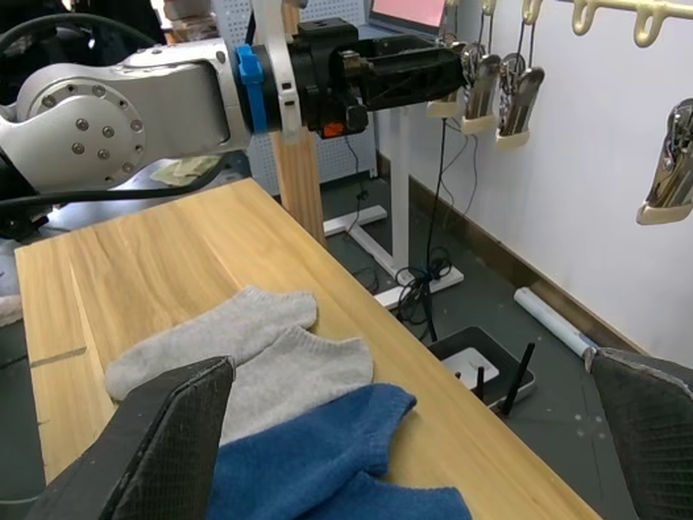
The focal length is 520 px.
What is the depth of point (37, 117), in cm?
24.7
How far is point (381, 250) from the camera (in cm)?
152.3
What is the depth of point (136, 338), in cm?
49.0
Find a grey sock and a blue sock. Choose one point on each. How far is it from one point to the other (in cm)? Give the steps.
Grey sock: pixel (244, 325), depth ≈ 46.9 cm
Blue sock: pixel (273, 474), depth ≈ 33.7 cm
Difference across the image ≈ 10.6 cm
Depth difference = 46.9 - 33.7 = 13.2 cm
Distance = √(difference across the image² + depth difference²) = √(10.6² + 13.2²) = 16.9 cm
